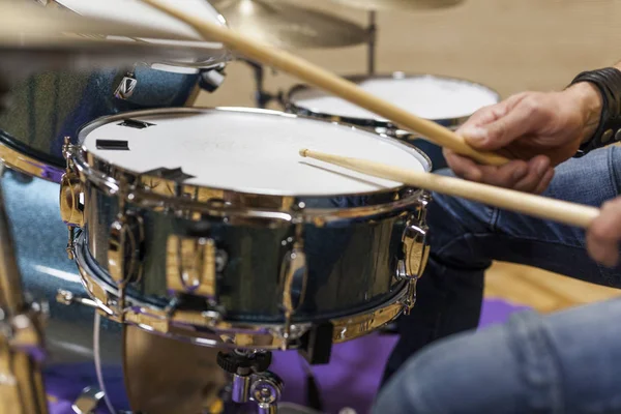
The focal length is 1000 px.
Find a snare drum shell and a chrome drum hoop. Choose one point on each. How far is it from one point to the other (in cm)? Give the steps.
Snare drum shell: at (262, 255), depth ≈ 102.5 cm
Chrome drum hoop: at (213, 198), depth ≈ 100.3 cm
Offset in the image plane ≈ 7.5 cm
Depth offset = 102.5 − 100.3 = 2.2 cm
Total distance = √(offset in the image plane² + depth offset²) = √(7.5² + 2.2²) = 7.8 cm
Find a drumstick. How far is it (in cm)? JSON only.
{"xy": [470, 190], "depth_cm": 101.0}
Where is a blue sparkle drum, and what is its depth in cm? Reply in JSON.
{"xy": [241, 227], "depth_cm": 101.2}
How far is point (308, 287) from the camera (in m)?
1.046
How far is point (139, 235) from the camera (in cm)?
104.2
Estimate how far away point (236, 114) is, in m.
1.293
